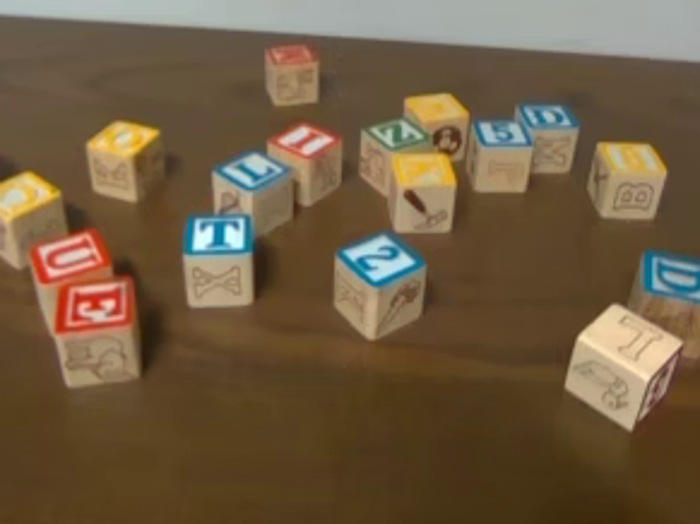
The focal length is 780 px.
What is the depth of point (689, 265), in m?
0.341
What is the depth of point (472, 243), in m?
0.401
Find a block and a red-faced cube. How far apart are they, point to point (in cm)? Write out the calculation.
Block: at (626, 349), depth ≈ 29.9 cm
Red-faced cube: at (306, 147), depth ≈ 41.6 cm
Difference in the image plane ≈ 15.0 cm
Depth difference = 41.6 - 29.9 = 11.7 cm
Distance = sqrt(difference in the image plane^2 + depth difference^2) = sqrt(15.0^2 + 11.7^2) = 19.0 cm
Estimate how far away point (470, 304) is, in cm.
36.2
